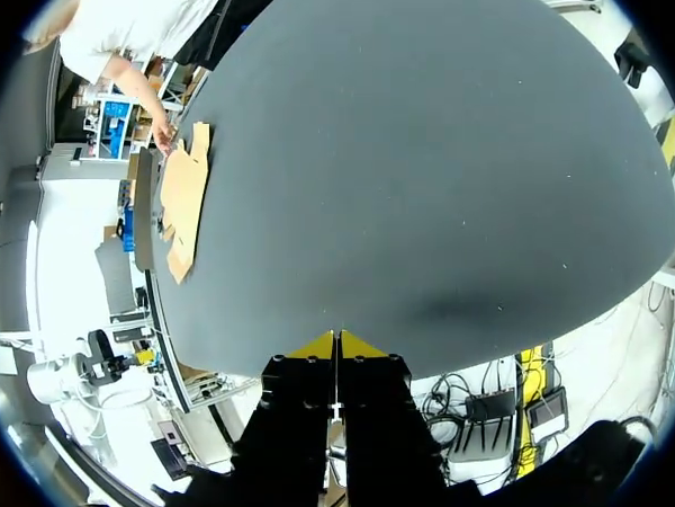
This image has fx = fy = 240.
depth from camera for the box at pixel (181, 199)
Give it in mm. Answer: 477mm
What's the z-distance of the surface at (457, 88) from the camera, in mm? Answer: 131mm
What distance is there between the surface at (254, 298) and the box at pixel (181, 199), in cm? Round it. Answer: 38cm
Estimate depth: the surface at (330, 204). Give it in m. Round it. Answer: 0.21m
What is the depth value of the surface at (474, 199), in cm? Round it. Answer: 14cm
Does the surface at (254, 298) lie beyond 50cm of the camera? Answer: no
